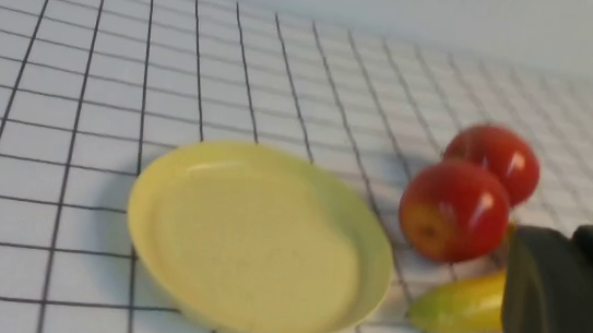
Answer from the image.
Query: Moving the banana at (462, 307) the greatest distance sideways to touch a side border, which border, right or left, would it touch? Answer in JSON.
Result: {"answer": "left"}
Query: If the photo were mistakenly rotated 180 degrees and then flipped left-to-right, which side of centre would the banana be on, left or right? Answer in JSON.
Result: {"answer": "right"}
